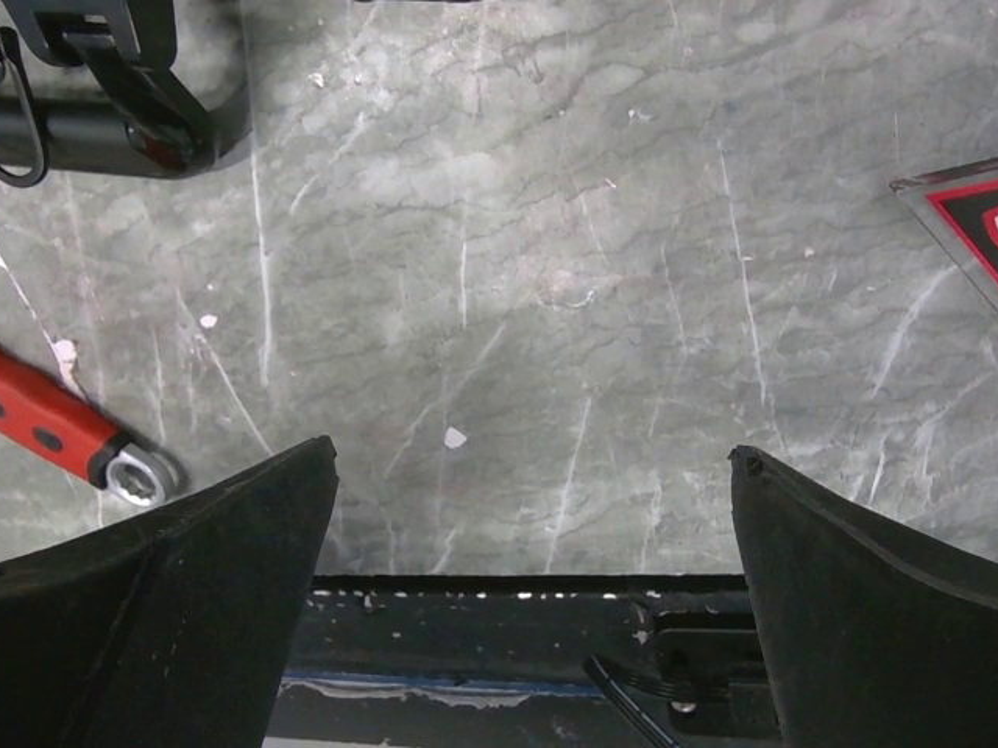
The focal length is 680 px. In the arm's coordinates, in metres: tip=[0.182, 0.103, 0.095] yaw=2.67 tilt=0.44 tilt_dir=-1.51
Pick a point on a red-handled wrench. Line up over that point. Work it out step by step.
Red-handled wrench: pixel (2, 390)
Spot straight below the gripper: (599, 304)
Error right in the picture ≈ -0.251 m
Error up in the picture ≈ -0.055 m
Picture right, in the arm's axes = (cos(yaw), sin(yaw)) = (cos(2.67), sin(2.67)) = (-0.891, 0.454)
Picture up, in the arm's axes = (-sin(yaw), cos(yaw)) = (-0.454, -0.891)
Move = error right × picture right + error up × picture up = -0.251 × (-0.891, 0.454) + (-0.055) × (-0.454, -0.891) = (0.249, -0.065) m
Target = tip + move = (0.182, 0.103) + (0.249, -0.065) = (0.431, 0.038) m
Length of the move = √(0.249² + (-0.065)²) = 0.257 m
Lined up before moving (within 0.02 m)? 0.257 ≥ 0.02, so no
